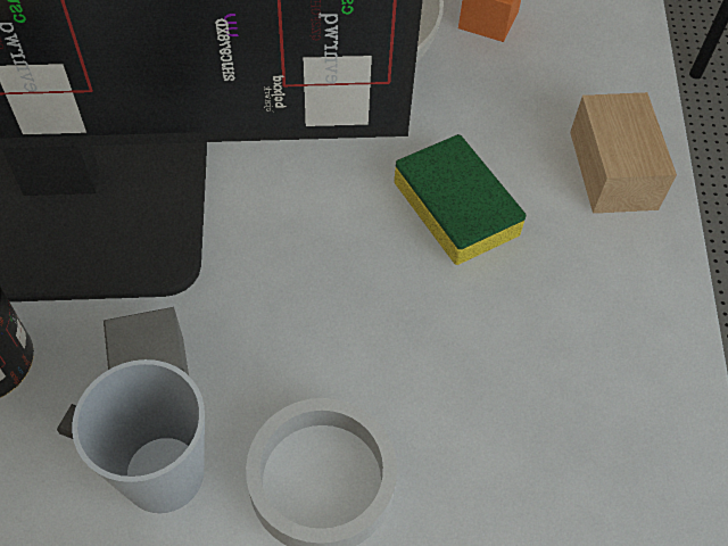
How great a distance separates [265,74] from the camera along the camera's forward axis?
56.5 centimetres

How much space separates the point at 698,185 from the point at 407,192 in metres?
1.338

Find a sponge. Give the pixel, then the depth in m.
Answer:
(458,199), 0.656 m

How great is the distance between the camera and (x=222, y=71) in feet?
1.836

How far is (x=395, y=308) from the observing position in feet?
2.081

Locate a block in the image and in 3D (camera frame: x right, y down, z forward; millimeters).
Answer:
(621, 152), at (192, -90, 664)

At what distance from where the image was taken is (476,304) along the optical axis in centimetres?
63.8

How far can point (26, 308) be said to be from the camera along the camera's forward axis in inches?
24.59

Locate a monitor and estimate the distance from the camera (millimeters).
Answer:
(112, 94), 571 millimeters

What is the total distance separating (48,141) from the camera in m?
0.605

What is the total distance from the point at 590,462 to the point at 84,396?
1.051 ft

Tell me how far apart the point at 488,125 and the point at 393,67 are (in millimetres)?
187

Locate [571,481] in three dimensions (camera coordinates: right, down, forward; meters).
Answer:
(0.133, 0.134, 0.568)

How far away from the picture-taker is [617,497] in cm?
56.3

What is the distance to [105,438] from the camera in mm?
523

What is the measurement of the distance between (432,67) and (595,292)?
253 mm

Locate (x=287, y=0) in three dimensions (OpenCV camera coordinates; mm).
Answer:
(-45, -160, 517)
